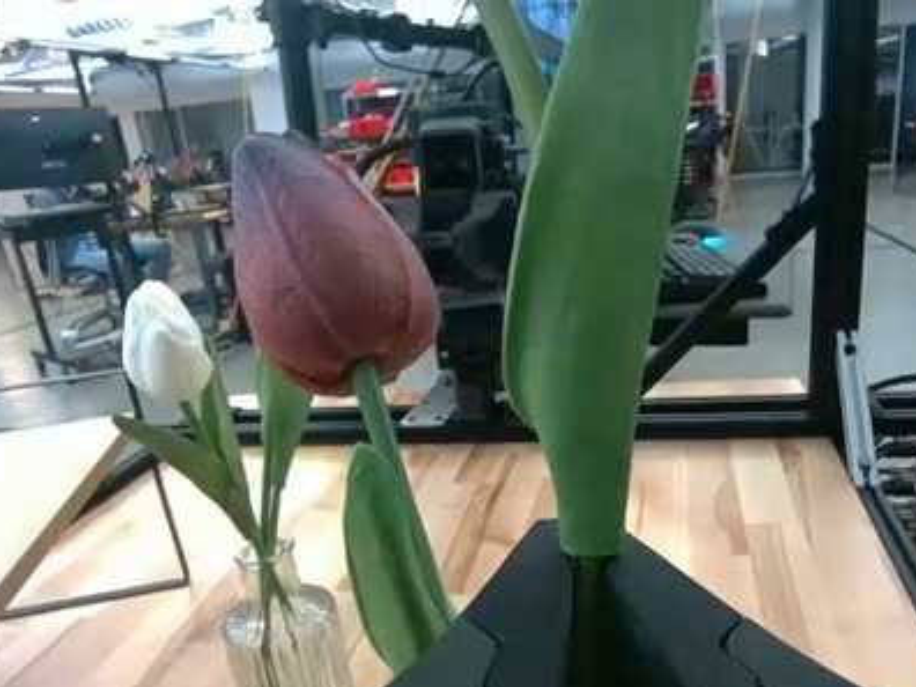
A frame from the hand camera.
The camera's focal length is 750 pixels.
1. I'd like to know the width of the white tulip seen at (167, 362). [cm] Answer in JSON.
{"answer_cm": 2.9}
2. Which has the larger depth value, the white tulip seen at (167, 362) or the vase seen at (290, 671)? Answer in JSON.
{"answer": "vase"}
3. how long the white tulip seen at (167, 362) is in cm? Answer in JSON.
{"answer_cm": 4.6}
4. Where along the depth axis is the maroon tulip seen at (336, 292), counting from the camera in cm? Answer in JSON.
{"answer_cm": 12.1}
